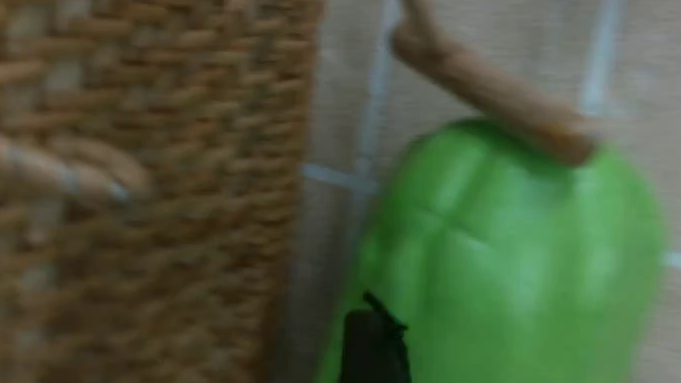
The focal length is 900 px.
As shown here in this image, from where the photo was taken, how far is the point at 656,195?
17.0 centimetres

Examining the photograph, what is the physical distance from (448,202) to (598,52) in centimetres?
6.0

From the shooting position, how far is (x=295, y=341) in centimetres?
18.7

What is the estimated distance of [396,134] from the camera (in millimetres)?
180

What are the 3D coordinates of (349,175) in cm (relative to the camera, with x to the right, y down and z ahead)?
(0.2, -0.3, 18.4)

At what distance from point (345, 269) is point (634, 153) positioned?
2.30 inches

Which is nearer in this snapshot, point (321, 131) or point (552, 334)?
point (552, 334)

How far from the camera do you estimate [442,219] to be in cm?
12.8

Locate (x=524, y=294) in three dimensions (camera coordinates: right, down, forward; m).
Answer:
(0.024, 0.014, 0.124)

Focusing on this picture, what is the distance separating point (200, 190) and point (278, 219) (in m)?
0.037

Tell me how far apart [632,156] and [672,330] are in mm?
32

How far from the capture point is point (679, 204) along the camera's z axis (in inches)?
6.66

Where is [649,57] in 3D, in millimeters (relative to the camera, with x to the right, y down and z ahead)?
(56, -24, 168)

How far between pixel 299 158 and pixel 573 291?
0.213 ft

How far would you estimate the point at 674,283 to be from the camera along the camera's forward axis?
0.171m

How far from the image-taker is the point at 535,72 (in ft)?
0.570

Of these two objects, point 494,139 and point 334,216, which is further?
point 334,216

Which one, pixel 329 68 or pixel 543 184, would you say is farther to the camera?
pixel 329 68

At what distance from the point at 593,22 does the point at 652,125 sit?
22 mm

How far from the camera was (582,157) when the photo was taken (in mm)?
124

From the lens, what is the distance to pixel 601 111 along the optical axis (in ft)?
0.562
